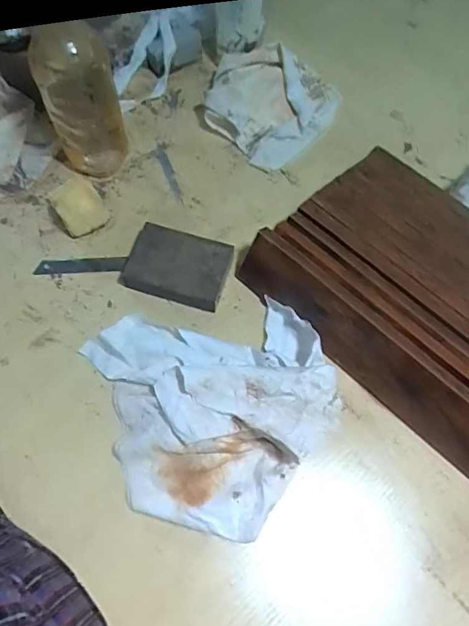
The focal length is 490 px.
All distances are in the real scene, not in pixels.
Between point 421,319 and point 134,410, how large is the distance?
0.278 metres

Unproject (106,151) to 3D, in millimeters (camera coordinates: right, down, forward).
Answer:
(-138, -174, 529)

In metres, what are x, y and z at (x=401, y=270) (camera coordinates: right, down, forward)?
(0.159, -0.041, 0.465)

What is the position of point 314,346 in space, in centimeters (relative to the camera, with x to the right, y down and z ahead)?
(7.4, 3.1, 44.9)

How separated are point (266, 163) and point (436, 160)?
211 mm

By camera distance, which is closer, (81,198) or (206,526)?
(206,526)

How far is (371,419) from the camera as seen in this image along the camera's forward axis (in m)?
0.464

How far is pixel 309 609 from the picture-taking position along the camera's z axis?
395 mm

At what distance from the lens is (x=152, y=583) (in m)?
0.399

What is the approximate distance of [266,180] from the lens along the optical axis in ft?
1.853

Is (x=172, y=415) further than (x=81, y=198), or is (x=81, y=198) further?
(x=81, y=198)

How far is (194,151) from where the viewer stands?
1.854 ft

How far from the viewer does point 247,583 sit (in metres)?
0.400

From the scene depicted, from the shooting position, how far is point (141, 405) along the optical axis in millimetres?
444

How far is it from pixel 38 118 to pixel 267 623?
1.840 ft

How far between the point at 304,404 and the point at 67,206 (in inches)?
12.45

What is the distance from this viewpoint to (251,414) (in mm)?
424

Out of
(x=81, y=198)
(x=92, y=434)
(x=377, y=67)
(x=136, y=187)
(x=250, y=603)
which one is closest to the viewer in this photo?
(x=250, y=603)

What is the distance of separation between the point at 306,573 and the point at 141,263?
323 mm

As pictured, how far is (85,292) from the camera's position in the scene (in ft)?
1.666

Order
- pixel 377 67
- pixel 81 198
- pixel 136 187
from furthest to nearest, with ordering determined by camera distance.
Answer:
pixel 377 67 → pixel 136 187 → pixel 81 198

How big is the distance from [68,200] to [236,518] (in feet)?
1.166
